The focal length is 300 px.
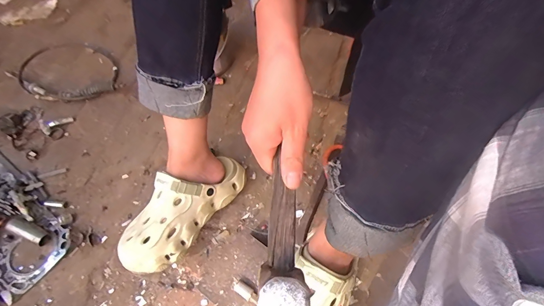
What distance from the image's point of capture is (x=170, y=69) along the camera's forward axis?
423 mm

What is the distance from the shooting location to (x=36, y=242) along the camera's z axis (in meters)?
0.522

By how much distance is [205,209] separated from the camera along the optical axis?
1.760 feet

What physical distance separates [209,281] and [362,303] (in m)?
0.264

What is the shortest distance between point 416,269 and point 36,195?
65.3 cm

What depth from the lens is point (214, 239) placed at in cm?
56.6

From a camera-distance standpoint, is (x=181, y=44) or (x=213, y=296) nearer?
(x=181, y=44)

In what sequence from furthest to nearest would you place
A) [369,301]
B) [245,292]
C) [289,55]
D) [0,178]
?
[0,178]
[369,301]
[245,292]
[289,55]

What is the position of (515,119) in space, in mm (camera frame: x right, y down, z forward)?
(150, -21, 187)

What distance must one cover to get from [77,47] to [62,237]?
1.603 feet

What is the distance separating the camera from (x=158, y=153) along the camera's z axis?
2.160 feet

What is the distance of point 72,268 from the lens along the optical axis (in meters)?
0.520

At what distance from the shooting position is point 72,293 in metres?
0.502

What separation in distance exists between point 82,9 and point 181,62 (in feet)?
2.193

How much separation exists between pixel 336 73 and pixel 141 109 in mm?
515

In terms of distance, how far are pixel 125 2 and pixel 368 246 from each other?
1004mm

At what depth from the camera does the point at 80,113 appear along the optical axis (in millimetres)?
678

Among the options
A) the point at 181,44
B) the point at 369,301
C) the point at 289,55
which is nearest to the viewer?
the point at 289,55

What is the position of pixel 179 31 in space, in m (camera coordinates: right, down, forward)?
(-0.121, -0.160, 0.399)

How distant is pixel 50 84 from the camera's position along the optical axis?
2.274 ft

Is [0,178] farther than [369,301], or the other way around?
[0,178]

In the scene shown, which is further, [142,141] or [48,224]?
[142,141]

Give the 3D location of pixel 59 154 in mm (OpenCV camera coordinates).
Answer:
(-441, 3, 631)
